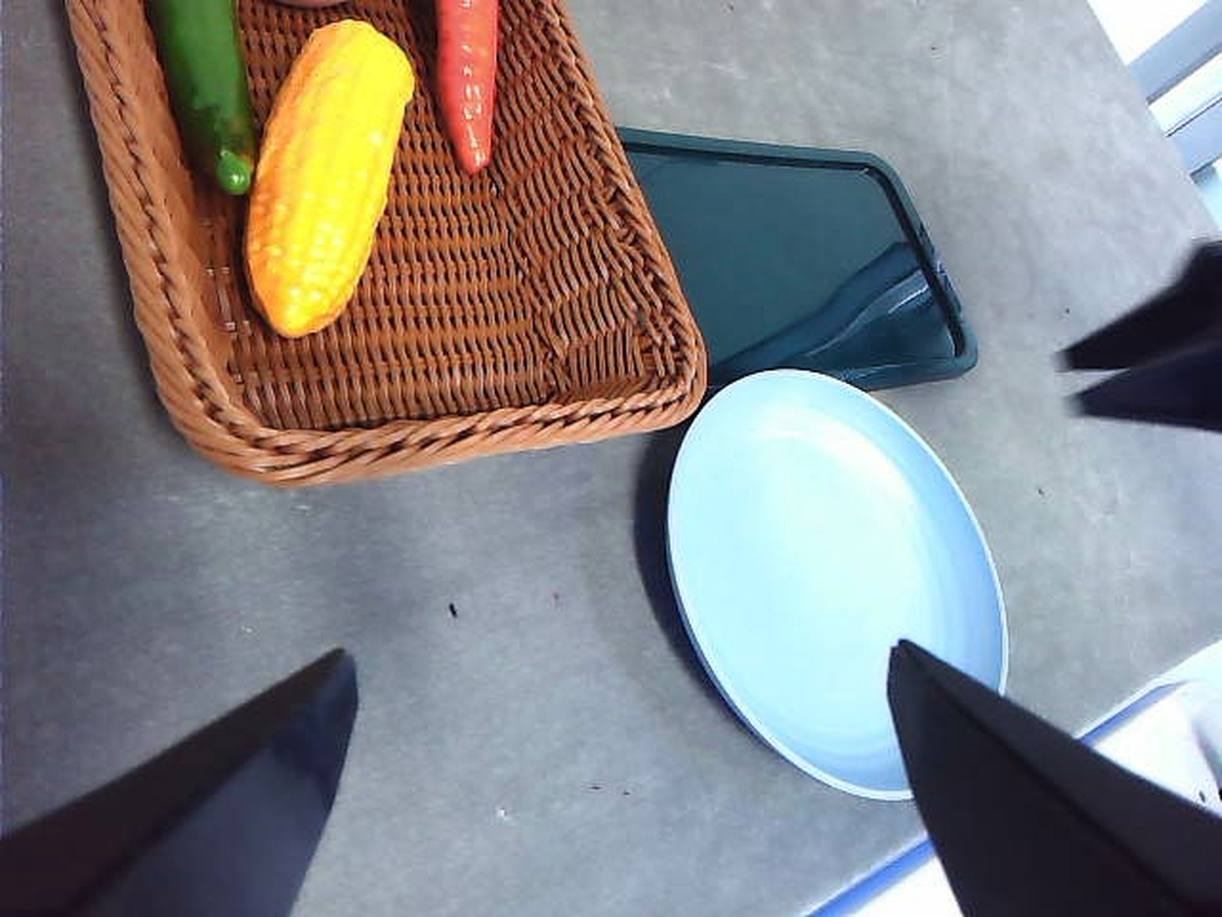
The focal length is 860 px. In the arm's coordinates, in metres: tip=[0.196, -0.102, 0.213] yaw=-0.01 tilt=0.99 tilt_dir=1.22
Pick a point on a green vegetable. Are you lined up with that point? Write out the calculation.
Green vegetable: at (207, 86)
Going straight down, the gripper lands at: (340, 850)
Gap right in the picture: about -0.099 m
Gap up in the picture: about 0.244 m
Picture right, in the arm's axes = (cos(yaw), sin(yaw)) = (cos(-0.01), sin(-0.01)) = (1.000, -0.010)
Picture up, in the arm's axes = (-sin(yaw), cos(yaw)) = (0.010, 1.000)
Move = gap right * picture right + gap up * picture up = -0.099 * (1.000, -0.010) + 0.244 * (0.010, 1.000) = (-0.097, 0.245) m
Target = tip + move = (0.196, -0.102) + (-0.097, 0.245) = (0.099, 0.143) m
Distance to move = sqrt((-0.097)^2 + 0.245^2) = 0.264 m
Lined up (within 0.02 m)? 0.264 >= 0.02, so no
